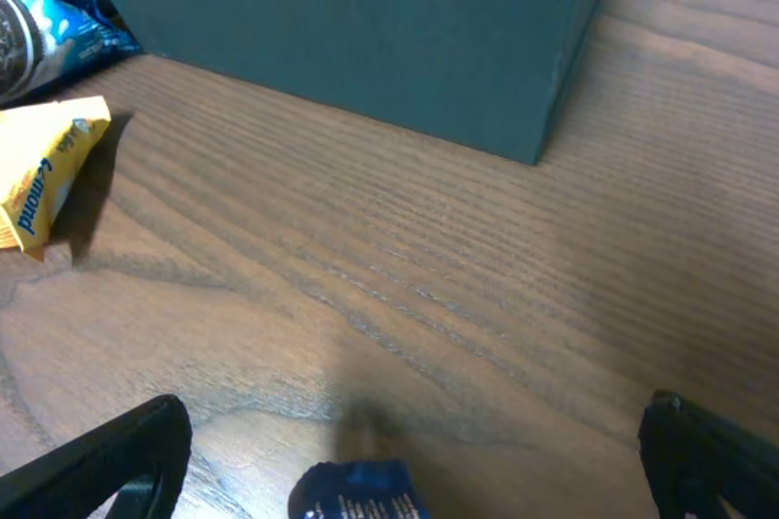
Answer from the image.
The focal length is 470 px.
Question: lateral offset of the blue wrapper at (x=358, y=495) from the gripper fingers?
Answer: Left 0.013 m

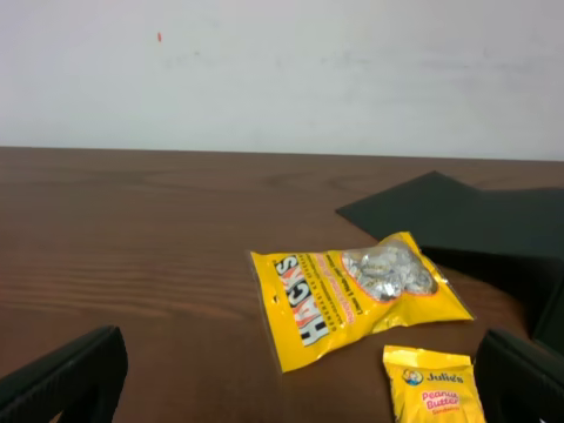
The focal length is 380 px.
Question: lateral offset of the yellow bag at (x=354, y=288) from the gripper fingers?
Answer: Right 0.045 m

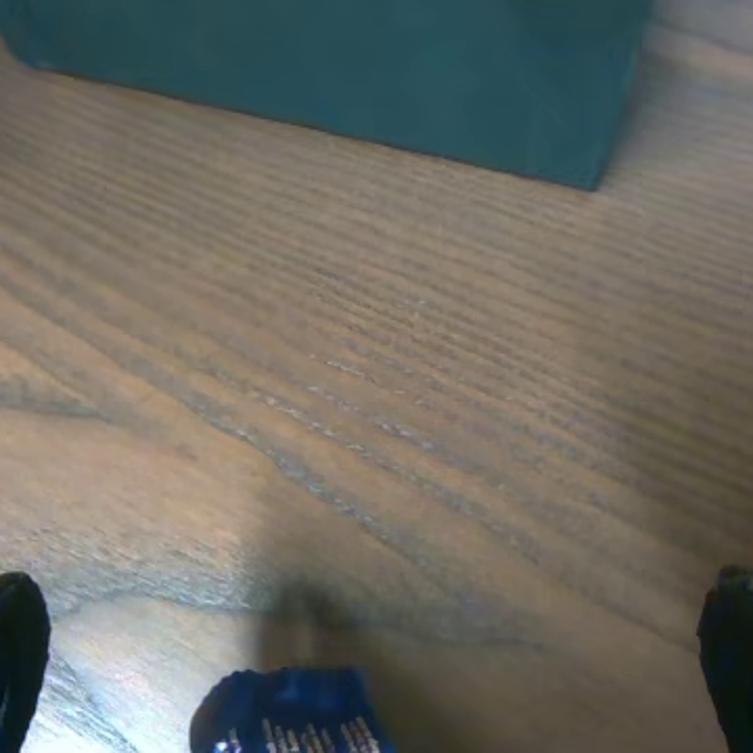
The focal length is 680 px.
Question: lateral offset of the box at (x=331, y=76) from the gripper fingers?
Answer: Left 0.011 m

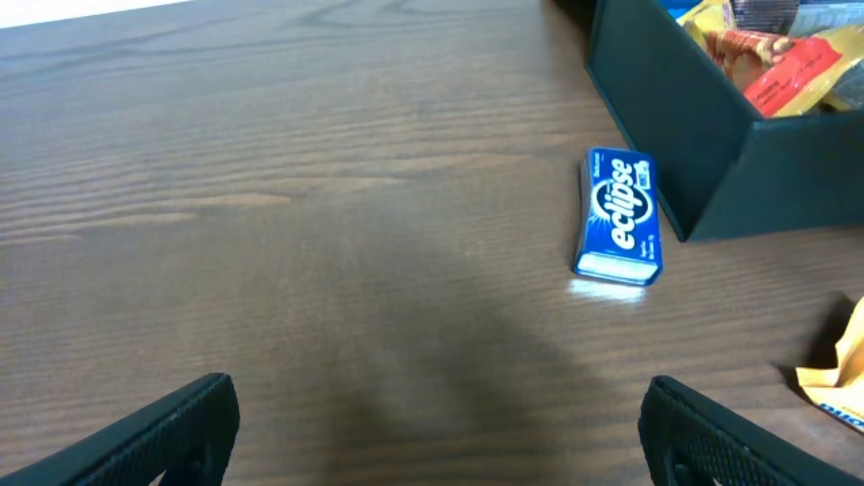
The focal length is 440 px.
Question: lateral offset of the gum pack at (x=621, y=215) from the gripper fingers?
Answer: Right 0.095 m

